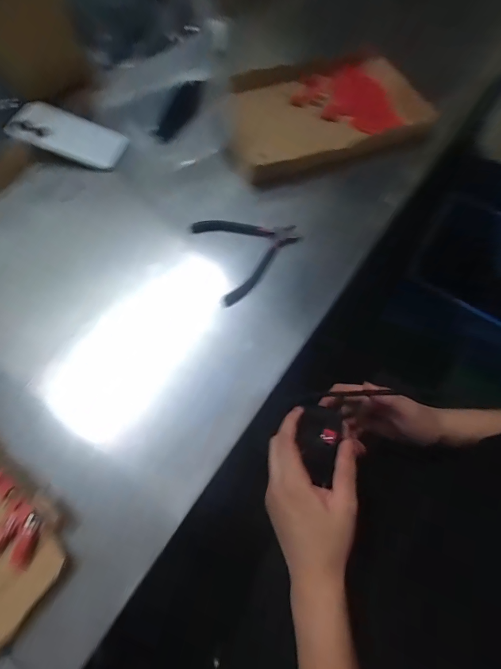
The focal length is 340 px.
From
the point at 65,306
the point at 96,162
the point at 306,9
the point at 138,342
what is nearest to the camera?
the point at 96,162

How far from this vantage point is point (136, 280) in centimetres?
56.8

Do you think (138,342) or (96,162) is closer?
(96,162)

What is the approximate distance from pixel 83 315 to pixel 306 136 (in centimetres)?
49.8

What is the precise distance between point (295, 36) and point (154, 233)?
1018 mm

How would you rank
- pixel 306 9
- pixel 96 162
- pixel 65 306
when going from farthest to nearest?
pixel 306 9, pixel 65 306, pixel 96 162

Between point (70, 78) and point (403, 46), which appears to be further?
point (403, 46)

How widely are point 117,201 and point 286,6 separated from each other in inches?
36.67

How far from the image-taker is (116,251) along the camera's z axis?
54.3 cm

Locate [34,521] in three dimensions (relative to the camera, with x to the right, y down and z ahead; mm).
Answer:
(-207, 174, 324)

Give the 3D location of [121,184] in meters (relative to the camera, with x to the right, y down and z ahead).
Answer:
(-0.206, -0.236, 0.493)

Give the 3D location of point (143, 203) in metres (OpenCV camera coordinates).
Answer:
(-0.174, -0.212, 0.508)

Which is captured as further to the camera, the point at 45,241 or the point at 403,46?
the point at 403,46

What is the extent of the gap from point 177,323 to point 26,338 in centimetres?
24.3

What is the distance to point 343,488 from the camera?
355 mm

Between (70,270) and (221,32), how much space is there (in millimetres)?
543

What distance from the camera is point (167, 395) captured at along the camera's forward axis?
61.5cm

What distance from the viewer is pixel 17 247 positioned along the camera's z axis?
0.485m

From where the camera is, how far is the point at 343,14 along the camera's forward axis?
894mm

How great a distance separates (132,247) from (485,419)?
546 millimetres

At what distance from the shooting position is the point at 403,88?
0.555 metres

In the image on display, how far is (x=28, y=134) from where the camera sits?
466mm

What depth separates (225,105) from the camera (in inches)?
20.69
